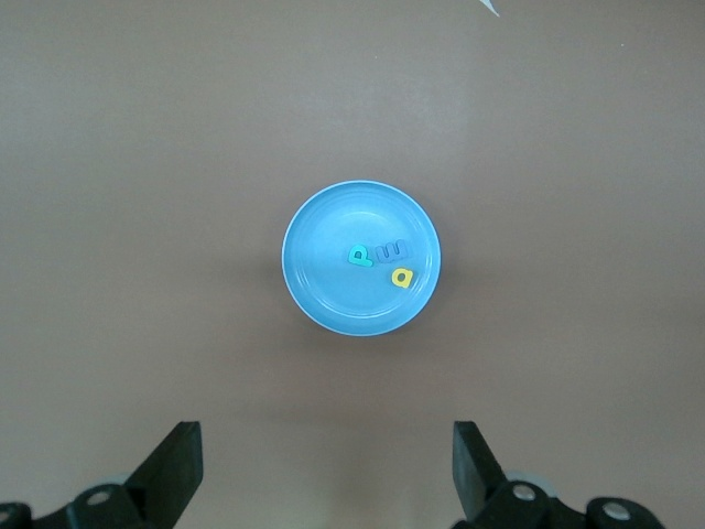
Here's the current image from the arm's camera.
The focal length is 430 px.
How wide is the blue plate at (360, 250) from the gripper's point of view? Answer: Around 19.5 cm
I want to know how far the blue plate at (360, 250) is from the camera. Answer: Around 54.1 cm
